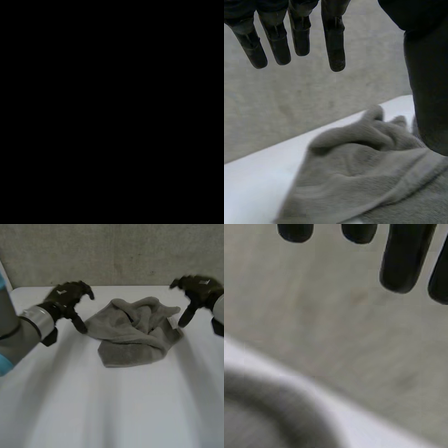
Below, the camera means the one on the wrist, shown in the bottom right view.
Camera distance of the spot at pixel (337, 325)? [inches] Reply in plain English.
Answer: The distance from the camera to the spot at pixel (337, 325) is 26.0 in.
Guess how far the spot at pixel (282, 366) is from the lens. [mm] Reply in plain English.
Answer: Measured from the camera, the spot at pixel (282, 366) is 699 mm away.
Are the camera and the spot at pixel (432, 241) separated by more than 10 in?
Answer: yep
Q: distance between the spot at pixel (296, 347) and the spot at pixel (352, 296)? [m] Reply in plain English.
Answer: The Euclidean distance from the spot at pixel (296, 347) to the spot at pixel (352, 296) measures 0.118 m.
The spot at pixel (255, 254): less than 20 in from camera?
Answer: nope
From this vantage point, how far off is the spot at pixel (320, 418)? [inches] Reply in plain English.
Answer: In camera coordinates, the spot at pixel (320, 418) has a depth of 14.8 in.
